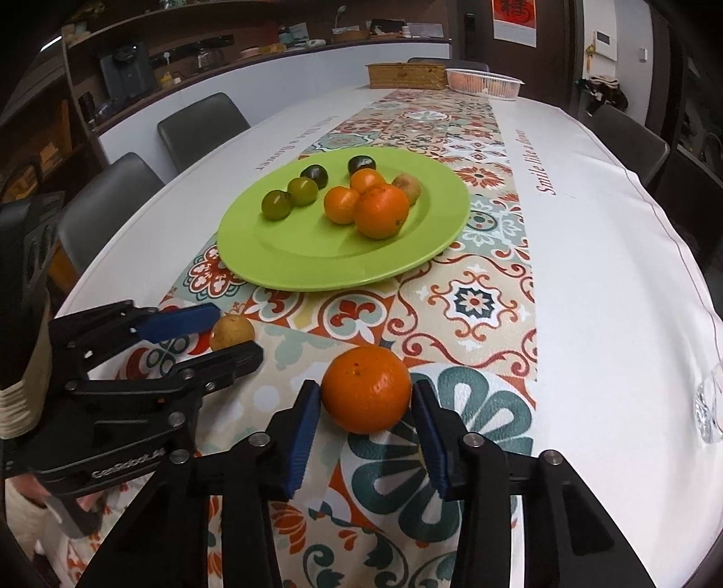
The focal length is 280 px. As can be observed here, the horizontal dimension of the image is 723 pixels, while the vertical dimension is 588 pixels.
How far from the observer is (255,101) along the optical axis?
101.7 cm

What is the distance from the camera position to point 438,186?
223mm

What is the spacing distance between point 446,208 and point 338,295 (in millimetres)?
109

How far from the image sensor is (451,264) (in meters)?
0.187

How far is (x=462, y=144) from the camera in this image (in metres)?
0.330

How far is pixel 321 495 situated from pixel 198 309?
0.131 m

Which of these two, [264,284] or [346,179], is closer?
[264,284]

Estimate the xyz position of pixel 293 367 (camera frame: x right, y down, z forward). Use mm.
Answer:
(-41, 32, 152)

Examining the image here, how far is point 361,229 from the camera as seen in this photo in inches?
7.54

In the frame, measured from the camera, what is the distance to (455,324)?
0.517 feet

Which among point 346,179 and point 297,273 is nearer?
point 297,273

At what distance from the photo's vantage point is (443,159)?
294 millimetres

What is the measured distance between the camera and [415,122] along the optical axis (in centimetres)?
40.7

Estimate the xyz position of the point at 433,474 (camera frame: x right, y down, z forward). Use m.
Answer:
(0.022, 0.052, 0.077)

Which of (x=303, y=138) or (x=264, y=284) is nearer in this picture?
(x=264, y=284)

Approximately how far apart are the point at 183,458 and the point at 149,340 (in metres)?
0.106

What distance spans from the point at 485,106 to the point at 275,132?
1.664ft
